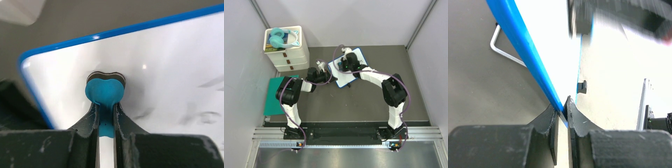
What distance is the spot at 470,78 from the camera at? roughly 14.5 centimetres
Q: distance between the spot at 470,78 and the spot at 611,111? roughly 32.0 centimetres
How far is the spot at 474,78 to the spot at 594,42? roughly 31.7 centimetres
